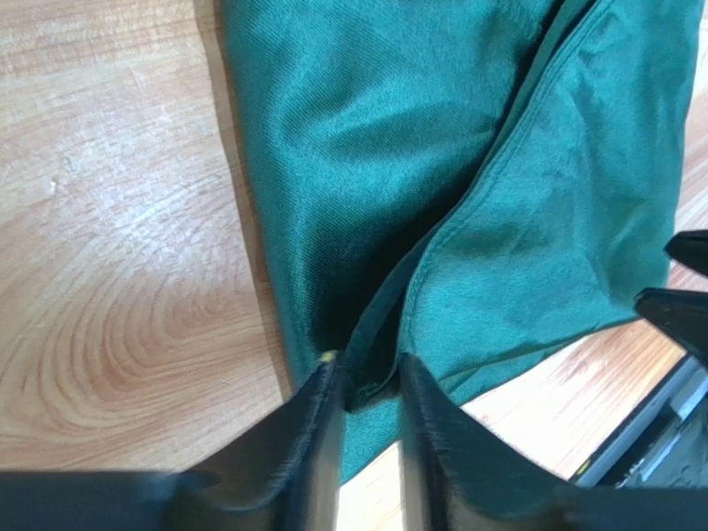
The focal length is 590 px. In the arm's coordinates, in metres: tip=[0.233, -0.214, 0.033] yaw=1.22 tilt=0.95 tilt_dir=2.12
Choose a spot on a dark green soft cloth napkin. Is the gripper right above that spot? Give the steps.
Dark green soft cloth napkin: pixel (461, 86)
Going straight down, the gripper lands at: (317, 348)
Error right in the picture ≈ 0.057 m
Error up in the picture ≈ 0.076 m
Picture right, in the arm's axes = (cos(yaw), sin(yaw)) = (cos(1.22), sin(1.22)) = (0.344, 0.939)
Picture up, in the arm's axes = (-sin(yaw), cos(yaw)) = (-0.939, 0.344)
Move = error right × picture right + error up × picture up = 0.057 × (0.344, 0.939) + 0.076 × (-0.939, 0.344) = (-0.052, 0.080) m
Target = tip + move = (0.233, -0.214) + (-0.052, 0.080) = (0.181, -0.134) m
Distance to move = √((-0.052)² + 0.080²) = 0.095 m
Lined up (within 0.02 m)? 0.095 ≥ 0.02, so no
